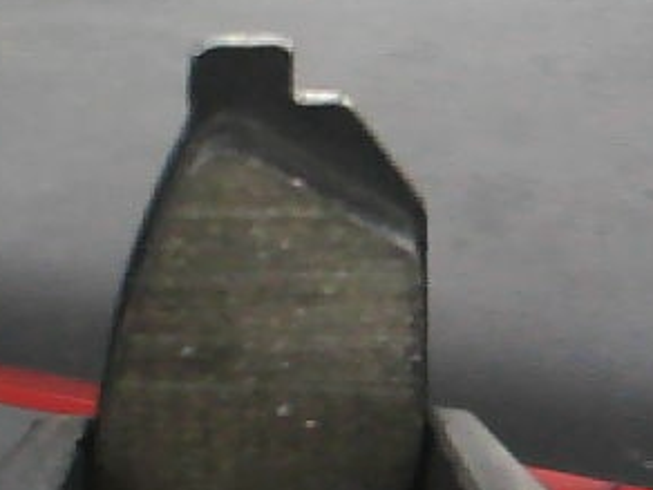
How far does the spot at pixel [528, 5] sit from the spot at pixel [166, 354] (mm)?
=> 967 mm
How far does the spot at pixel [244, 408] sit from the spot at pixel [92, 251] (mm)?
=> 564 mm
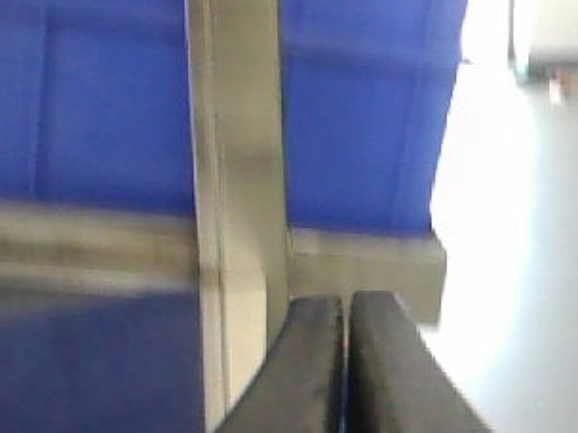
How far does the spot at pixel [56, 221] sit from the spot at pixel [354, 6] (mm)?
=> 279 mm
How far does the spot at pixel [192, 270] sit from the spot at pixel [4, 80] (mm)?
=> 211 mm
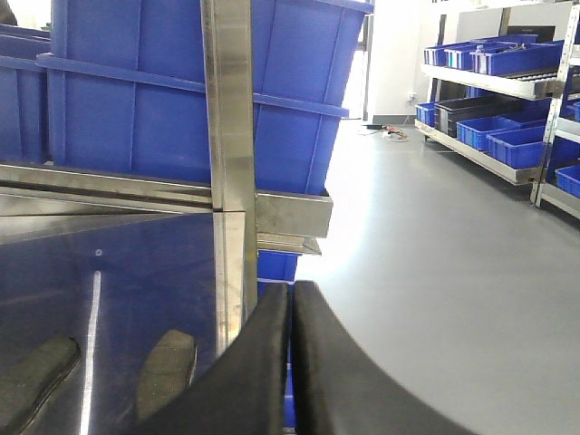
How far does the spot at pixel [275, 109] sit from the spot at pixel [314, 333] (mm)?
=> 656 mm
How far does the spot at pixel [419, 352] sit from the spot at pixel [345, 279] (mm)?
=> 571 mm
